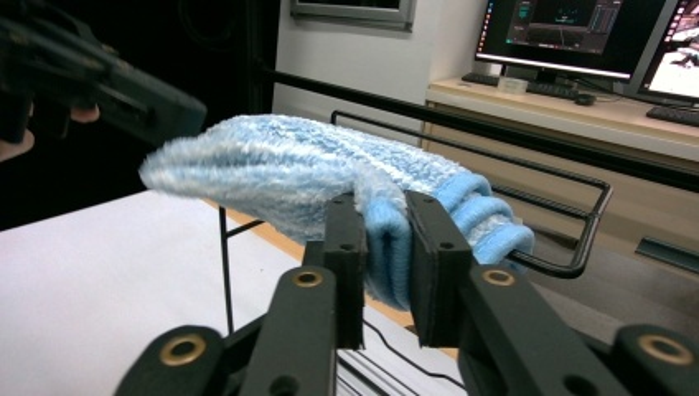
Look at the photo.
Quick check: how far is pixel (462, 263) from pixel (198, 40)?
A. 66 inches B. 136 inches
A
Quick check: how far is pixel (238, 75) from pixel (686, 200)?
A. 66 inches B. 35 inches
A
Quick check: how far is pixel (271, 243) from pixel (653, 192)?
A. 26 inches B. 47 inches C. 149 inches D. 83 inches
B
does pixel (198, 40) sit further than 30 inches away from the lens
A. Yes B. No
A
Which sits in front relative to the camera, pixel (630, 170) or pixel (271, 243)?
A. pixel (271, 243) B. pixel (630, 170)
A
